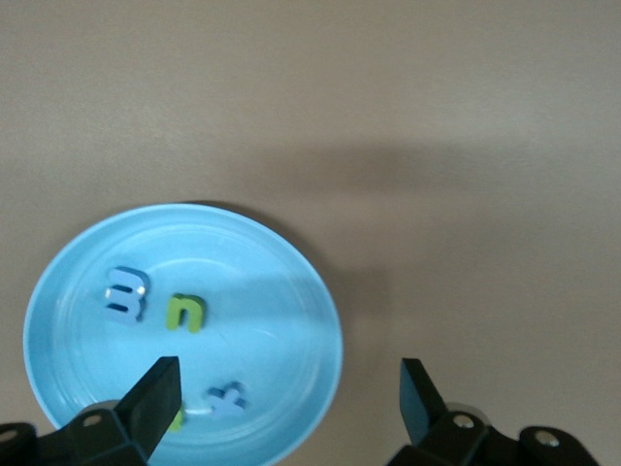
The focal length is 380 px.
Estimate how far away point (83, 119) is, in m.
0.23
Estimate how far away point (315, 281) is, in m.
0.24
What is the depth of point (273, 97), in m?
0.24
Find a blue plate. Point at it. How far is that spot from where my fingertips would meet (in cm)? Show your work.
Where the fingertips would meet: at (289, 379), depth ≈ 16.4 cm
Blue plate: at (291, 291), depth ≈ 25.8 cm
Ahead = object depth − fingertip depth = 25.8 − 16.4 = 9.4 cm
Right of the fingertips ≈ -0.5 cm
Down from the fingertips ≈ -2.5 cm
Straight-line distance = √(ahead² + right² + down²) = √(9.4² + (-0.5)² + (-2.5)²) = 9.7 cm
